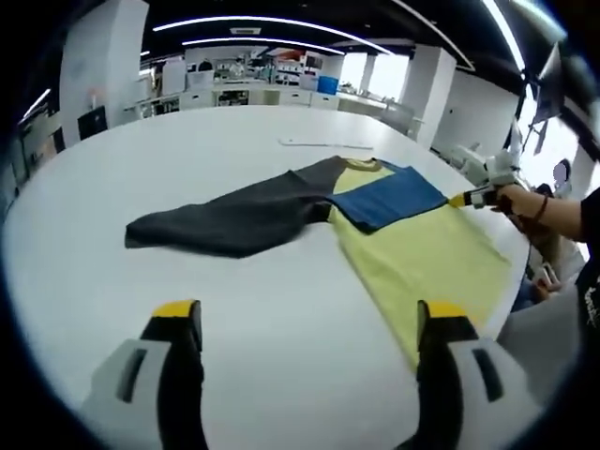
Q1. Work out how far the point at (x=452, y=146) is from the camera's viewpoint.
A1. 3.9 m.

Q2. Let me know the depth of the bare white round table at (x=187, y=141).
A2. 0.4 m.

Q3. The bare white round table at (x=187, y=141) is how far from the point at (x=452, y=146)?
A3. 5.6 m.

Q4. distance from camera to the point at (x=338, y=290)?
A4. 0.2 m.

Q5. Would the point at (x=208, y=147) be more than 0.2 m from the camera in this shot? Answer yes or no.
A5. Yes.

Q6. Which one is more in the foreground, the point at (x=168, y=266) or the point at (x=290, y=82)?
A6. The point at (x=168, y=266).

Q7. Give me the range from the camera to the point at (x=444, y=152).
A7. 4.1 m.

